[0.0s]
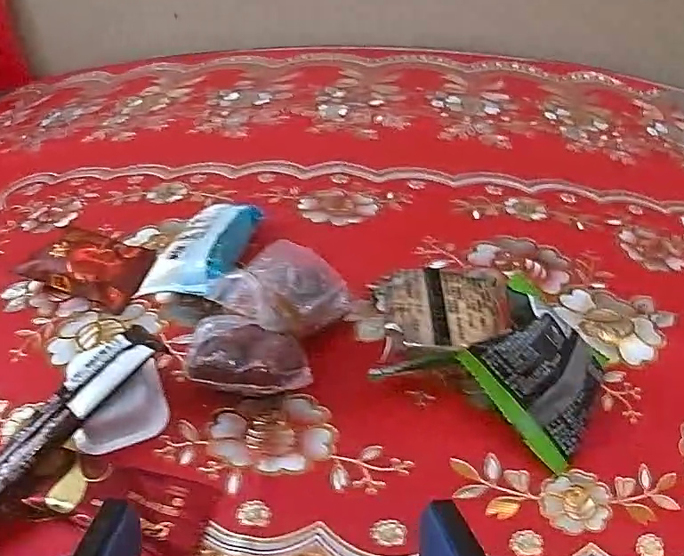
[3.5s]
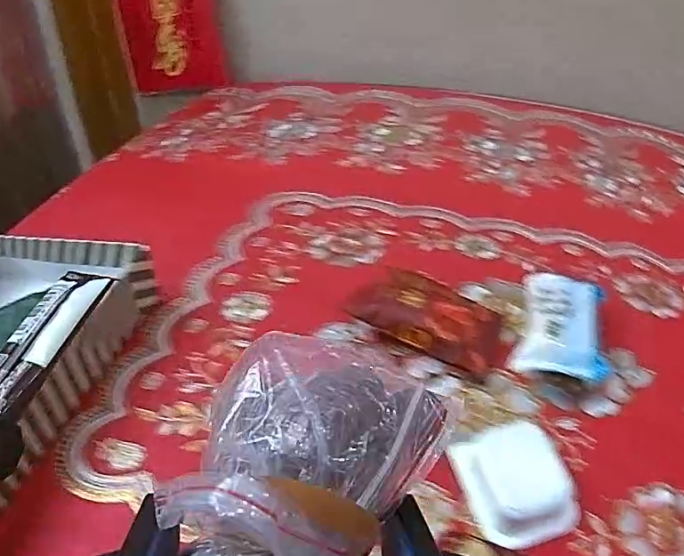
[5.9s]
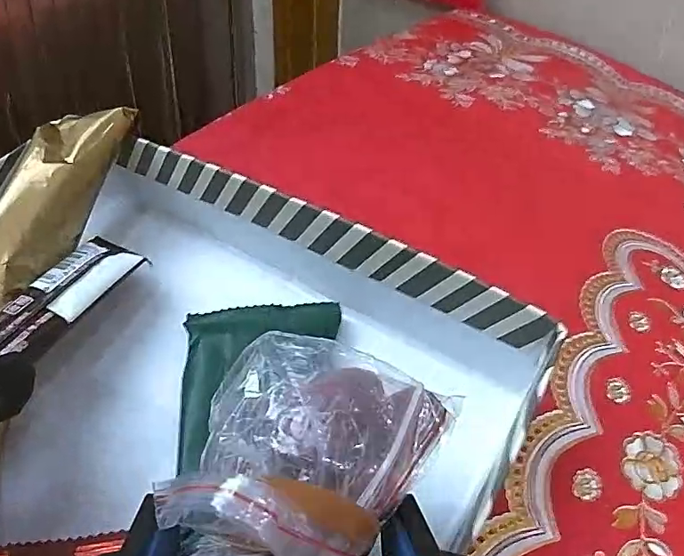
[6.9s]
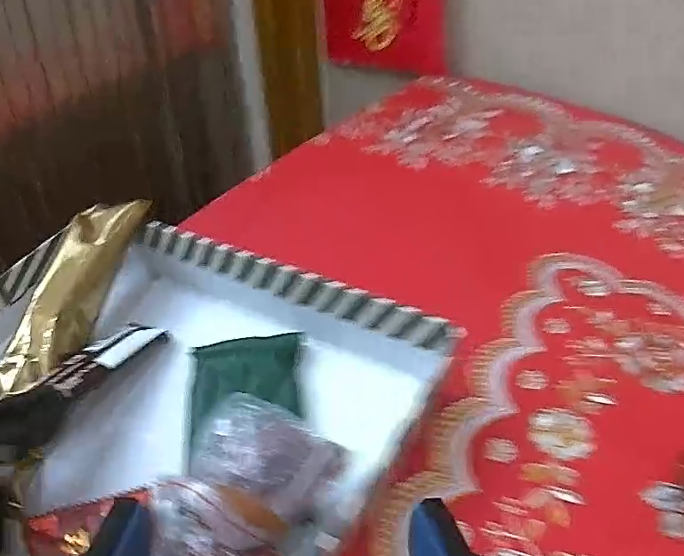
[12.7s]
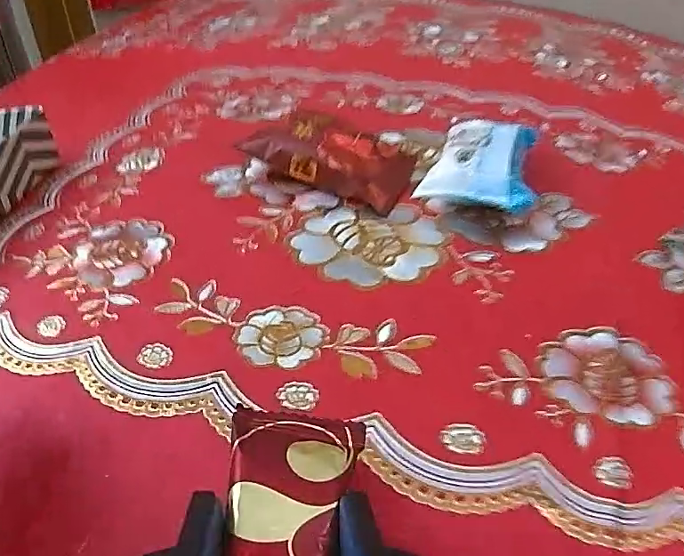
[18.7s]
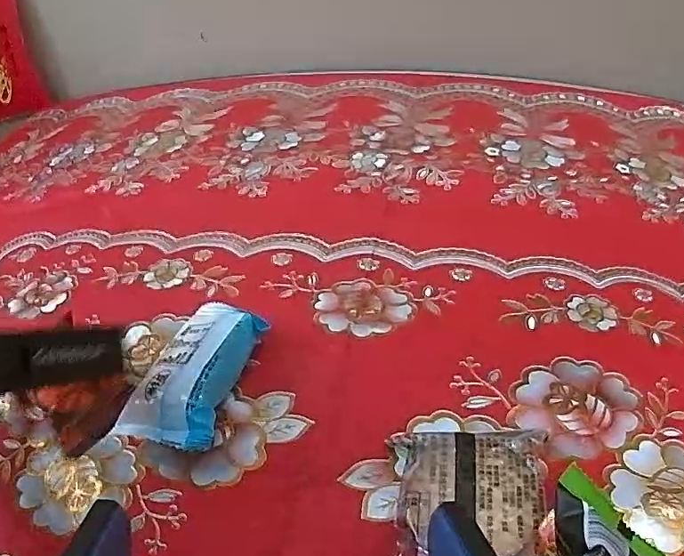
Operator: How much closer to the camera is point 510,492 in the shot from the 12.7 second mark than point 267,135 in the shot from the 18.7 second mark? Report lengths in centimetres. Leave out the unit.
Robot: 30.7
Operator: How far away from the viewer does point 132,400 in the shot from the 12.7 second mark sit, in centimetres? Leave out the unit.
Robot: 16.1
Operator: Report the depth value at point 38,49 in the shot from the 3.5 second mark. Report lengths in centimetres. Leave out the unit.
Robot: 63.0
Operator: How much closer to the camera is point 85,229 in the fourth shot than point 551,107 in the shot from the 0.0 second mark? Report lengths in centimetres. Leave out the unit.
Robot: 21.1
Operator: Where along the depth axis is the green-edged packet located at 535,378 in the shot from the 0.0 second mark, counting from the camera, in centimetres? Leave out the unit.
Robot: 19.4
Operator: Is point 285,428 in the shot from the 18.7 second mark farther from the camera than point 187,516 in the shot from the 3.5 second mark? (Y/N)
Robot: Y
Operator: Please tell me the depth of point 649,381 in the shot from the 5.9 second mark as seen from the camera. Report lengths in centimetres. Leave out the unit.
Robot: 19.1
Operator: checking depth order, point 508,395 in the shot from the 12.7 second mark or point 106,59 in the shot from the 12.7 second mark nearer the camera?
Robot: point 508,395 in the shot from the 12.7 second mark
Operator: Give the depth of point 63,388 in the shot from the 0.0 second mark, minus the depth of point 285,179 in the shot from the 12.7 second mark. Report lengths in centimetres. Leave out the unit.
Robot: -5.7
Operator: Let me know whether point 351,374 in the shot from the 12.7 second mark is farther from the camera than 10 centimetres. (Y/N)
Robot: Y
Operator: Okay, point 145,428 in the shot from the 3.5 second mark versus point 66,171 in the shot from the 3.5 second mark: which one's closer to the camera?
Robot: point 145,428 in the shot from the 3.5 second mark
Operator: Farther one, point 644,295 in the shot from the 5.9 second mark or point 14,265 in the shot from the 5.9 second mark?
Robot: point 644,295 in the shot from the 5.9 second mark
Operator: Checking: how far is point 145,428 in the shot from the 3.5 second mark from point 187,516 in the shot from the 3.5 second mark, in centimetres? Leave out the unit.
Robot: 16.2
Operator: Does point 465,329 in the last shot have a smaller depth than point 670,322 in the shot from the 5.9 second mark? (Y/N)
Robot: N
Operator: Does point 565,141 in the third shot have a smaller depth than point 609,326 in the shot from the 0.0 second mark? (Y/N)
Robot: N
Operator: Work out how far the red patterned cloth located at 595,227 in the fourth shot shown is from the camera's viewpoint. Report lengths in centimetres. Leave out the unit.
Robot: 35.1
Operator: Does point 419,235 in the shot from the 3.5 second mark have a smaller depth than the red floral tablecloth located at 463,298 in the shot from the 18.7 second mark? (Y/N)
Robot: N
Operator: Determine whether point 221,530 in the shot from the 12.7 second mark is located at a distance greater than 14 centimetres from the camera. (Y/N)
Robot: N
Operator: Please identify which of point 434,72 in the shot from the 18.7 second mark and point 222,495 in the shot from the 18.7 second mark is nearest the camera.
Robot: point 222,495 in the shot from the 18.7 second mark
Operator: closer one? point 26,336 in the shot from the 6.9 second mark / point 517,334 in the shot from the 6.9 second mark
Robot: point 26,336 in the shot from the 6.9 second mark
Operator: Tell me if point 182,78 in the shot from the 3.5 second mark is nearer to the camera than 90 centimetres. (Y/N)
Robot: Y
